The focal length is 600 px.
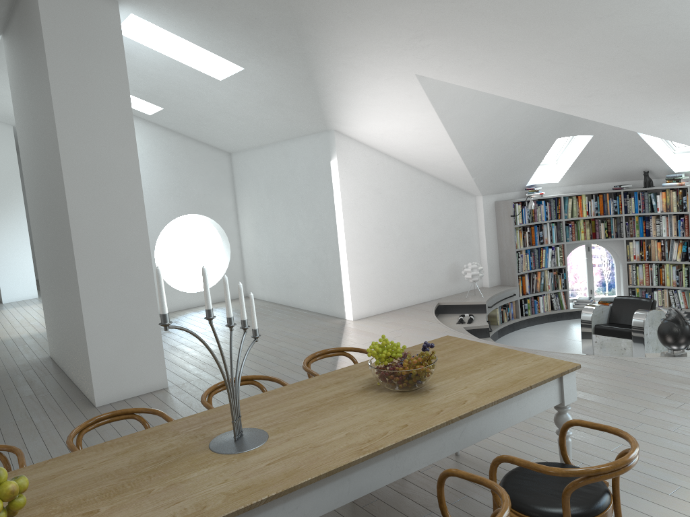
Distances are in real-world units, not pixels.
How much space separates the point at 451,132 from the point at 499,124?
752 millimetres

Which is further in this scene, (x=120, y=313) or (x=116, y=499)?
(x=120, y=313)

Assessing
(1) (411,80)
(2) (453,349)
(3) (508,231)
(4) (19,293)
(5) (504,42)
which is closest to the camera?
(2) (453,349)

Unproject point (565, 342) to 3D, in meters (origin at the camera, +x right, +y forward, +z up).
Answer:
(3.18, 8.60, -1.47)

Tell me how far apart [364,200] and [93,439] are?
4.65 meters

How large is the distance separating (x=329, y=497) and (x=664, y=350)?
6700mm

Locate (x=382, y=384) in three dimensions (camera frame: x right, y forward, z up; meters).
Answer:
(0.19, 3.02, -0.73)

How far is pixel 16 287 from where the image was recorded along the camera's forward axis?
13.2 meters

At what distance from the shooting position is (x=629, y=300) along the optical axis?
793 cm

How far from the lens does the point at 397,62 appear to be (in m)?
5.58

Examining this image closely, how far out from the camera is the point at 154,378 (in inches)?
237

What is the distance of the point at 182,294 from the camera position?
1027 centimetres

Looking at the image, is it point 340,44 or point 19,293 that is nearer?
point 340,44

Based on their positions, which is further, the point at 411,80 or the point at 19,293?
the point at 19,293

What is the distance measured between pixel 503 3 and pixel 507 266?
232 inches

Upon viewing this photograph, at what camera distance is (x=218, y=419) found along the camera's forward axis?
9.65 feet

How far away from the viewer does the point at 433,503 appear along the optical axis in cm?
347

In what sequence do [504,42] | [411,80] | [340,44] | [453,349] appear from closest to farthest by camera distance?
[453,349]
[504,42]
[340,44]
[411,80]

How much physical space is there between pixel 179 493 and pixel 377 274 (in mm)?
6310

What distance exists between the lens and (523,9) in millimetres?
4274

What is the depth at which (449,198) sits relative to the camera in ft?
30.2

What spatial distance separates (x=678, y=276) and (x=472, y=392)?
760 cm

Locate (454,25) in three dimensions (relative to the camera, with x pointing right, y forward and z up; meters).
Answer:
(0.86, 4.72, 1.70)
